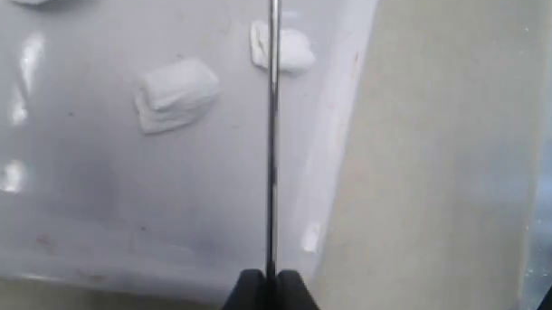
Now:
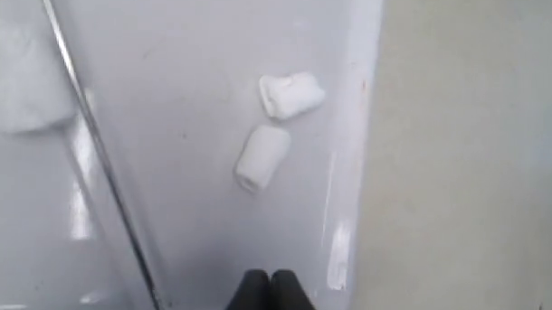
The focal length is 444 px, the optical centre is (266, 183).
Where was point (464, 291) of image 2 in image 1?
[413, 286]
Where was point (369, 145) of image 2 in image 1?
[352, 121]
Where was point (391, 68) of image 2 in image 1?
[381, 50]
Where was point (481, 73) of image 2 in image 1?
[454, 82]
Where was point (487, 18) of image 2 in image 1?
[465, 31]
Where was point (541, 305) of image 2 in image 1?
out of view
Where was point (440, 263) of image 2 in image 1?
[396, 254]
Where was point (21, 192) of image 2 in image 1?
[1, 62]
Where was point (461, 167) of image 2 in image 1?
[425, 166]
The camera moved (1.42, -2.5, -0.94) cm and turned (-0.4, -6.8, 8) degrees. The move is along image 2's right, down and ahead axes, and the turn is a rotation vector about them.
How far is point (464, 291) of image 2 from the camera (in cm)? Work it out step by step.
Same point in image 1: (413, 286)
Lens distortion: small
With the camera's turn undone = (413, 286) rotated by (0.4, 6.8, -8) degrees = (487, 262)
Disparity in y = 262 - 291 = -29 px
Pixels from centre = 262 - 183 = 79 px
Depth = (focal length * move down - pixels from centre * move ahead) / disparity = (444 * (-2.5) - 79 * (-0.94)) / (-29) = (-1110 - (-74.26)) / (-29) = -1035.74 / (-29) = 35.7 cm
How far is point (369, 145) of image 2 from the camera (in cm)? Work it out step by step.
Same point in image 1: (352, 121)
Lens distortion: small
With the camera's turn undone = (352, 121) rotated by (0.4, 6.8, -8) degrees = (398, 100)
Disparity in y = 100 - 145 = -45 px
Pixels from centre = 100 - 183 = -83 px
Depth = (focal length * move down - pixels from centre * move ahead) / disparity = (444 * (-2.5) - (-83) * (-0.94)) / (-45) = (-1110 - 78.02) / (-45) = -1188.02 / (-45) = 26.4 cm
